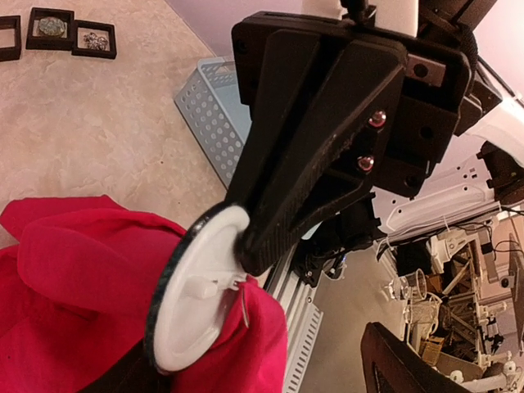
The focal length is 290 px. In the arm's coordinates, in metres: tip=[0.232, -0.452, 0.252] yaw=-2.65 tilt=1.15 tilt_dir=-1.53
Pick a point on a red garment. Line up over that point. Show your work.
Red garment: pixel (53, 310)
Going straight down, the gripper lands at: (105, 330)
Error right in the picture ≈ -0.051 m
Error up in the picture ≈ 0.007 m
Picture right, in the arm's axes = (cos(yaw), sin(yaw)) = (cos(-2.65), sin(-2.65)) = (-0.882, -0.472)
Picture up, in the arm's axes = (-sin(yaw), cos(yaw)) = (0.472, -0.882)
Move = error right × picture right + error up × picture up = -0.051 × (-0.882, -0.472) + 0.007 × (0.472, -0.882) = (0.048, 0.018) m
Goal = tip + move = (0.232, -0.452) + (0.048, 0.018) = (0.280, -0.434) m
Length of the move = √(0.048² + 0.018²) = 0.051 m
Lined up already (within 0.02 m)? 0.051 ≥ 0.02, so no
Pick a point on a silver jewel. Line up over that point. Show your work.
Silver jewel: pixel (51, 26)
Going straight down, the gripper lands at: (105, 330)
Error right in the picture ≈ -0.199 m
Error up in the picture ≈ 0.336 m
Picture right, in the arm's axes = (cos(yaw), sin(yaw)) = (cos(-2.65), sin(-2.65)) = (-0.882, -0.472)
Picture up, in the arm's axes = (-sin(yaw), cos(yaw)) = (0.472, -0.882)
Move = error right × picture right + error up × picture up = -0.199 × (-0.882, -0.472) + 0.336 × (0.472, -0.882) = (0.334, -0.202) m
Goal = tip + move = (0.232, -0.452) + (0.334, -0.202) = (0.566, -0.654) m
Length of the move = √(0.334² + (-0.202)²) = 0.390 m
Lined up already (within 0.02 m)? 0.390 ≥ 0.02, so no
